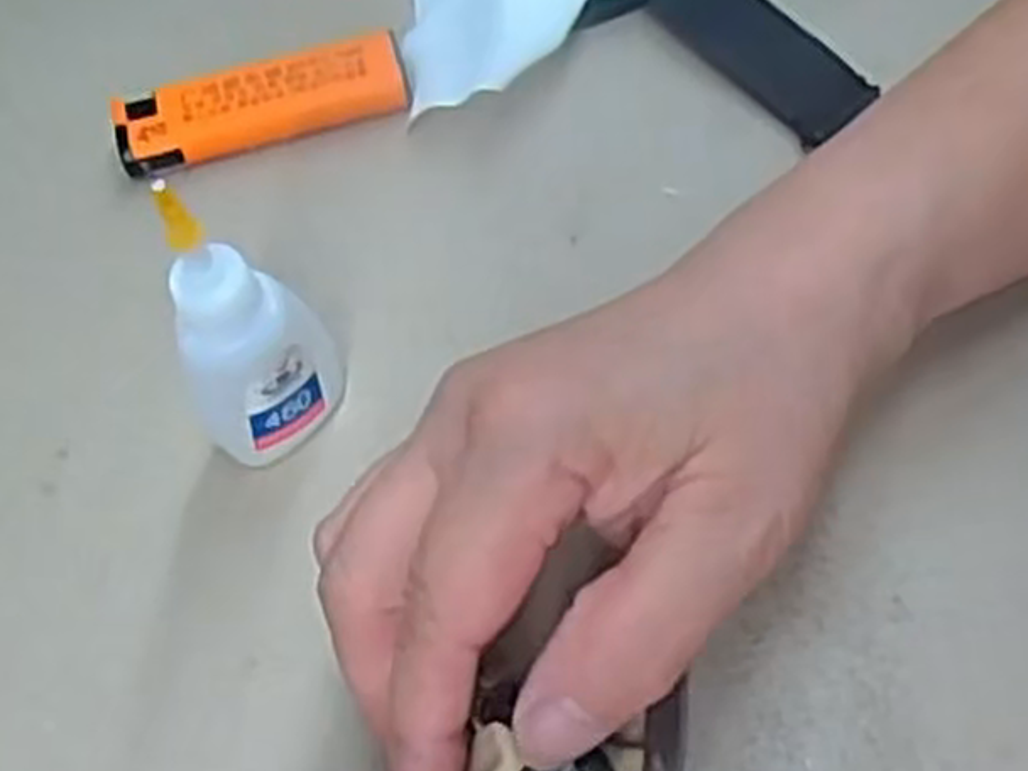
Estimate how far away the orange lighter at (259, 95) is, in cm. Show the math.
Edge pixels: (115, 144), (405, 70)
Physical span ≈ 8.3 cm
Span in the image = √((405 - 115)² + (144 - 70)²) = 299 px
Focal length ≈ 1320 px
Distance from the camera = focal length · physical span / span in the image = 1320 · 8.3 / 299 = 36.6 cm
